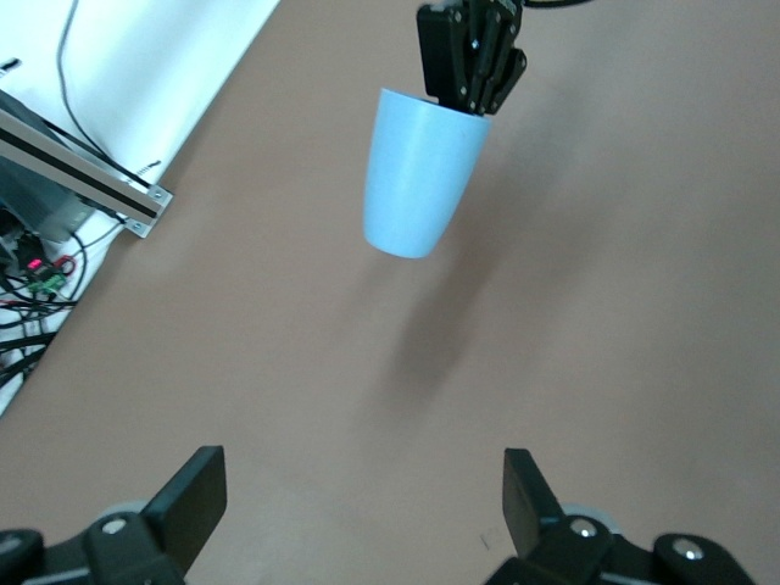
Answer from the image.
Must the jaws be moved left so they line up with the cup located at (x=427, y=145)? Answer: No
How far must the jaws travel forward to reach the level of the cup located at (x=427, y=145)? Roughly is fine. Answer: About 6 in
